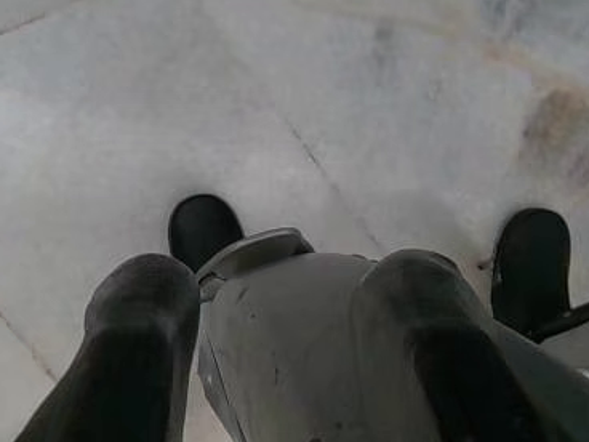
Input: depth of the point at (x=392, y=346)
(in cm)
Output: 8.4 cm.
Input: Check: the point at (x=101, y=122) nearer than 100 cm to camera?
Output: Yep.
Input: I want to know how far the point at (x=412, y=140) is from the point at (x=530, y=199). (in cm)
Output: 13.1 cm.
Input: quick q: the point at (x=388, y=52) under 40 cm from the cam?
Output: Nope.
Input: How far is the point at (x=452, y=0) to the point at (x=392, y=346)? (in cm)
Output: 58.6 cm.
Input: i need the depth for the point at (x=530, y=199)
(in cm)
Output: 64.9 cm.
